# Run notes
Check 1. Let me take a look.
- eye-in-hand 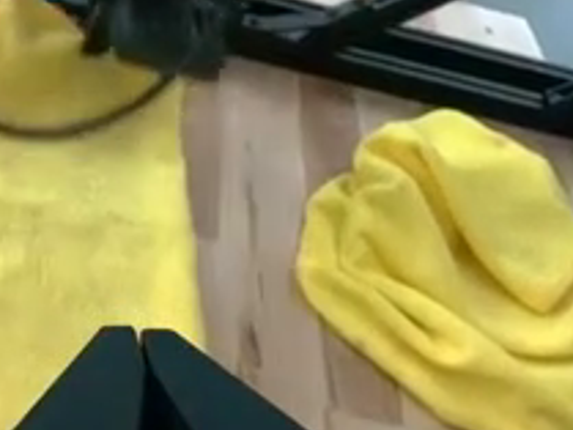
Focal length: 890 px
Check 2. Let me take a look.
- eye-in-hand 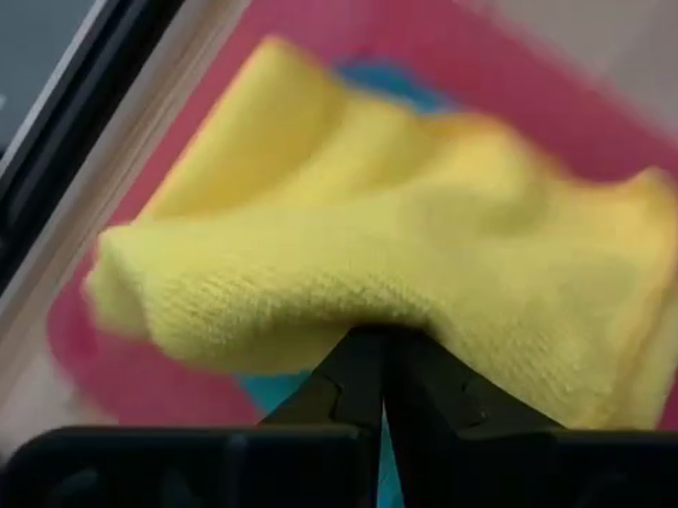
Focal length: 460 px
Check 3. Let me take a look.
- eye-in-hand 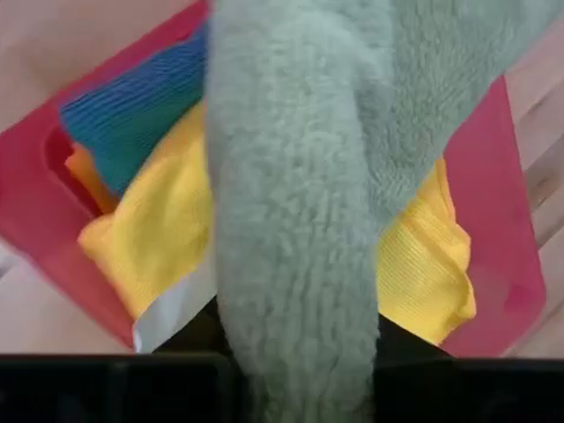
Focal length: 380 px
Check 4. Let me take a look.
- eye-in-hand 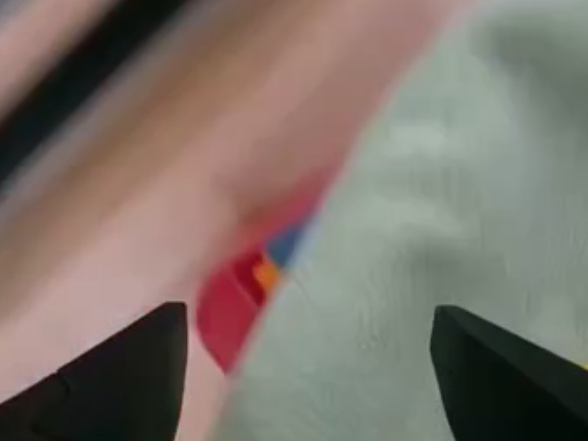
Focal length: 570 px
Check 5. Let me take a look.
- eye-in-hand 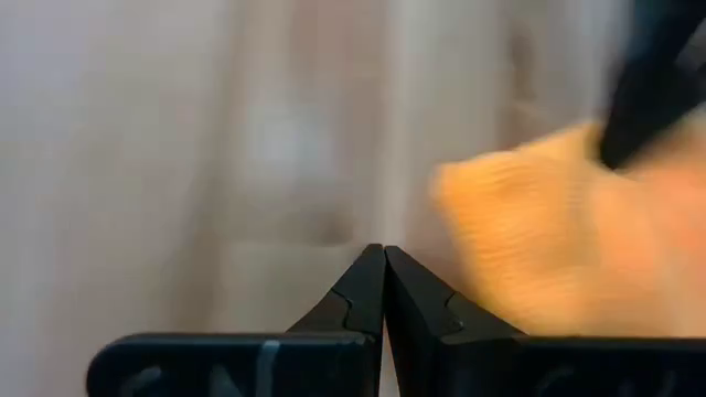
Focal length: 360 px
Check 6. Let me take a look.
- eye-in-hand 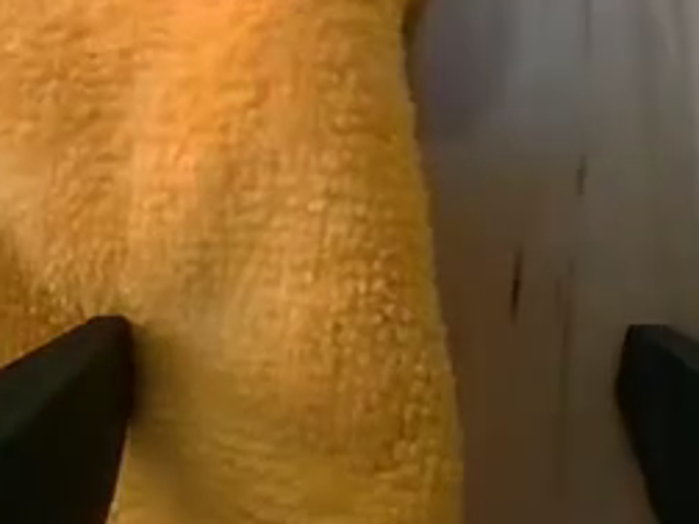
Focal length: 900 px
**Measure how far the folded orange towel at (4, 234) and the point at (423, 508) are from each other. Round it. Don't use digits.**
six centimetres

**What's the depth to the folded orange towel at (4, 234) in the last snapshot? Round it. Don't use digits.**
eleven centimetres

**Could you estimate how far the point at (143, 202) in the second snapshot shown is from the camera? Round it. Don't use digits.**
twenty-four centimetres

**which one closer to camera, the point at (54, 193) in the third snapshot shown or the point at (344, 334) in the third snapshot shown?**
the point at (344, 334) in the third snapshot shown

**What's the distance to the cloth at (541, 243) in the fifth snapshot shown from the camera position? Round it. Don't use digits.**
twelve centimetres

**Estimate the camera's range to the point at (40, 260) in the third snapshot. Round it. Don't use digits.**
eighteen centimetres

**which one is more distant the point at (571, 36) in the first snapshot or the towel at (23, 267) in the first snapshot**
the point at (571, 36) in the first snapshot

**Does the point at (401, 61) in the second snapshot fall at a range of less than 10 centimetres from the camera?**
no

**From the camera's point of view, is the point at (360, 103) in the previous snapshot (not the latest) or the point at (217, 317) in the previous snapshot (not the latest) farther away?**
the point at (360, 103) in the previous snapshot (not the latest)

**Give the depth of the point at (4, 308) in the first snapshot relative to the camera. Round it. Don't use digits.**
forty-two centimetres

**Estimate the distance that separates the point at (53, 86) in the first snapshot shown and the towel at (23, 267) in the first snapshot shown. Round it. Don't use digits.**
thirteen centimetres

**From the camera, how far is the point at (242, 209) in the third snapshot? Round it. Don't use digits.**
seven centimetres

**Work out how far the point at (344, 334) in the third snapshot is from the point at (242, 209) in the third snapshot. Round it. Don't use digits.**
three centimetres

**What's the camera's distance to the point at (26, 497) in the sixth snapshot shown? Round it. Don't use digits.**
seven centimetres

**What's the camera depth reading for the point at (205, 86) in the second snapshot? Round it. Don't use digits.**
twenty-three centimetres

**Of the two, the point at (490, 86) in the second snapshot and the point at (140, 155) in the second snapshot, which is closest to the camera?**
the point at (490, 86) in the second snapshot

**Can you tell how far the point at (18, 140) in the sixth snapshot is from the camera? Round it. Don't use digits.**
eleven centimetres

